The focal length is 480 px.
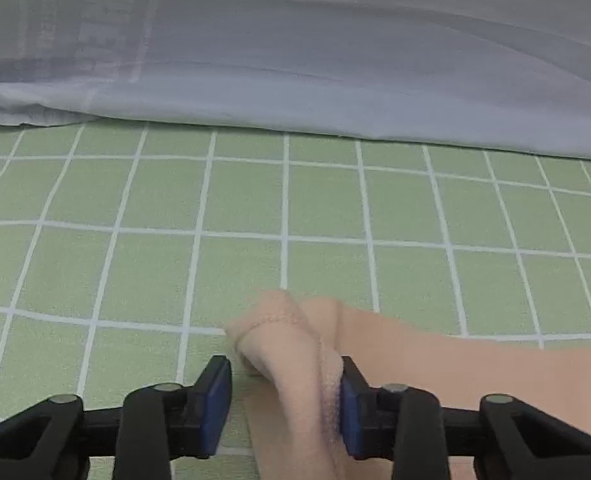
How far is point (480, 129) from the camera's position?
262 millimetres

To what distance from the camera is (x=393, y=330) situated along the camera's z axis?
7.29 inches

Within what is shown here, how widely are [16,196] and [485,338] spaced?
231 mm

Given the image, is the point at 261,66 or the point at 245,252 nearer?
the point at 245,252

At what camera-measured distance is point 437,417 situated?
0.087 meters

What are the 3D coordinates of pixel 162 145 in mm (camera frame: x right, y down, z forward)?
(-69, -50, 238)

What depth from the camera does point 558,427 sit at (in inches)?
3.14

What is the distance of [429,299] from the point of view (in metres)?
0.198

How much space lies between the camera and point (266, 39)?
253 mm

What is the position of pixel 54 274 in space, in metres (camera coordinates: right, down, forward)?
(-0.104, 0.014, 0.187)

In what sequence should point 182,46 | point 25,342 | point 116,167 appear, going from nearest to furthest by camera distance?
point 25,342, point 116,167, point 182,46

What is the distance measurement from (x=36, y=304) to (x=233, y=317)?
85 millimetres

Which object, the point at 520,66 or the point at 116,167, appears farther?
the point at 520,66

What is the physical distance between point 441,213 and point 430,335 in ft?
0.225

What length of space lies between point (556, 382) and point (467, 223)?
0.089 metres

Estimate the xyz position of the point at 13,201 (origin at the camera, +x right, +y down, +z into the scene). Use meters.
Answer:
(-0.141, -0.021, 0.208)

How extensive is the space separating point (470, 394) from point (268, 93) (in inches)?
7.25

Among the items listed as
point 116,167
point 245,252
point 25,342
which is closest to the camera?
point 25,342

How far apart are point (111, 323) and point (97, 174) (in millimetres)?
84

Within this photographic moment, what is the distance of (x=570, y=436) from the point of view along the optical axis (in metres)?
0.075

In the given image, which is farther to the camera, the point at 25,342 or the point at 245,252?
the point at 245,252

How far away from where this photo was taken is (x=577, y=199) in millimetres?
246

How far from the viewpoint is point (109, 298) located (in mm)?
184
